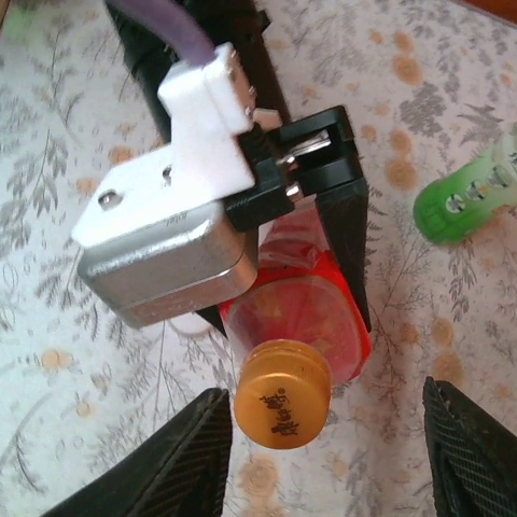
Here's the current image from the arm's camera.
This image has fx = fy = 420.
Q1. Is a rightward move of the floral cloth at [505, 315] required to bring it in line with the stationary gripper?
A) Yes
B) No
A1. B

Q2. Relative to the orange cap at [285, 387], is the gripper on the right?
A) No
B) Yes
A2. B

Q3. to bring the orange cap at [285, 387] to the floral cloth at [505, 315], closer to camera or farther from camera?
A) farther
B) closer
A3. A

